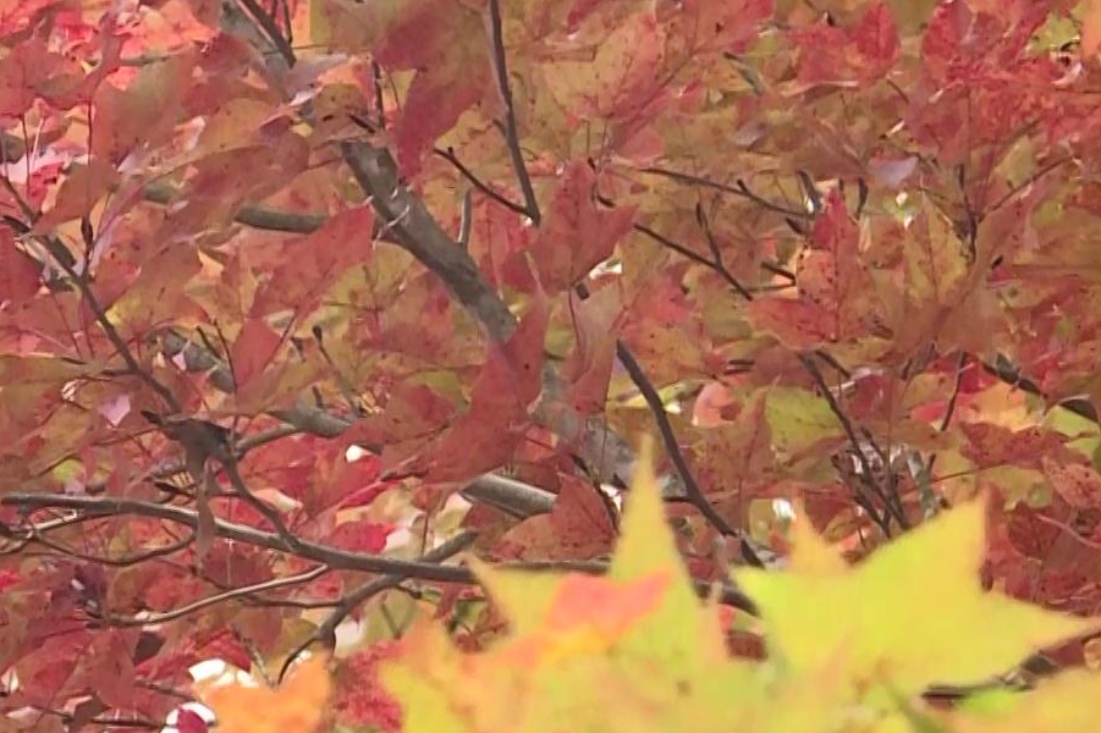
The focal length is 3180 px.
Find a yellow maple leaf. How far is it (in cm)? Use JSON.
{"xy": [903, 610], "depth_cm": 84.3}
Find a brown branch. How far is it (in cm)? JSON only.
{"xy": [143, 507], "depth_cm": 151.8}
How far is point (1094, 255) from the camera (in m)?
1.488
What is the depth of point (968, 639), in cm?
84.6
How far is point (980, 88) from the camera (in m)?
1.479
